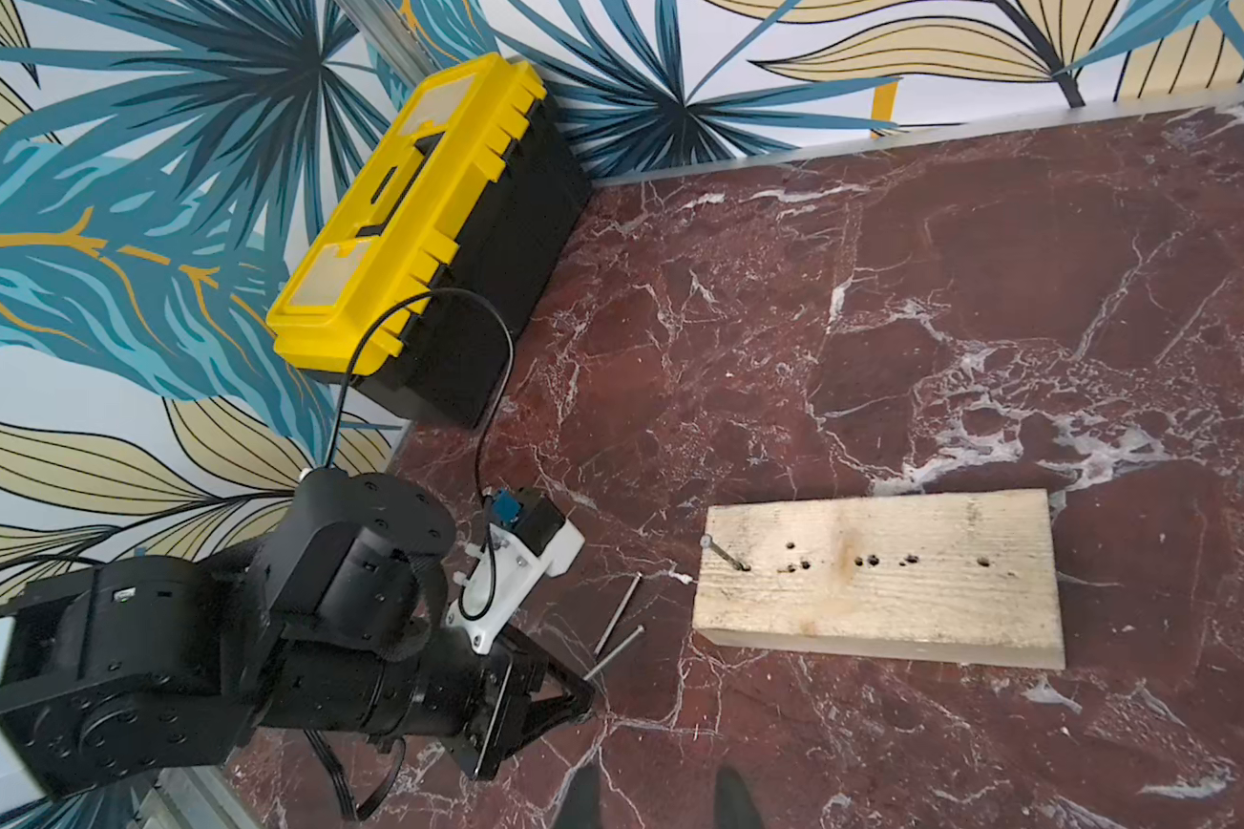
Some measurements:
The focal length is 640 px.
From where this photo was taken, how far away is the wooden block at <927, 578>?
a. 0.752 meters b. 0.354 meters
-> b.
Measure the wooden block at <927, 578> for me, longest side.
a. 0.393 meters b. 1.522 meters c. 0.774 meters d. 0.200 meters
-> d.
